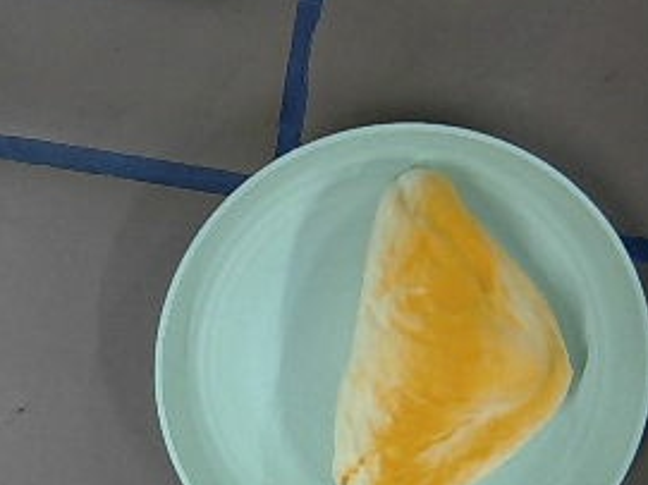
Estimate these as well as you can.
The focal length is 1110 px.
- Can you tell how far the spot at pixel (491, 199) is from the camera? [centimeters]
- Looking through the camera, the spot at pixel (491, 199) is about 45.3 centimeters away.
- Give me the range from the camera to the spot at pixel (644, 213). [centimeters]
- Relative to the camera, the spot at pixel (644, 213) sits at a depth of 47.2 centimeters.
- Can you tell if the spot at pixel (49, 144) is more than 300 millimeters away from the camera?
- Yep.
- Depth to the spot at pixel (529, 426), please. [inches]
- In camera coordinates, the spot at pixel (529, 426) has a depth of 17.5 inches.
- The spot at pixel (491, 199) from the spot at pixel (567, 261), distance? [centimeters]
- The distance from the spot at pixel (491, 199) to the spot at pixel (567, 261) is 4.1 centimeters.
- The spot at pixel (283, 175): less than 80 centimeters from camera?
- Yep.
